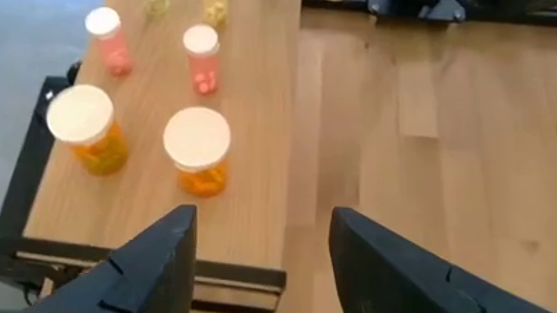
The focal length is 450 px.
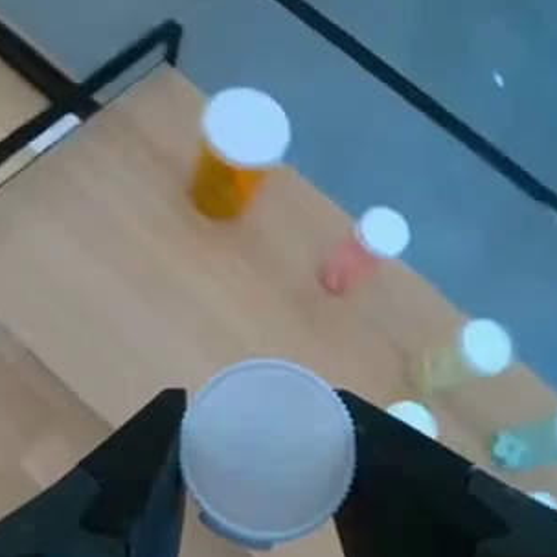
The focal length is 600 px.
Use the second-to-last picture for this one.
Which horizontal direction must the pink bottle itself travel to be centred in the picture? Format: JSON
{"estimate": "right"}
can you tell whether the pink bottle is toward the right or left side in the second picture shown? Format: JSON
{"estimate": "right"}
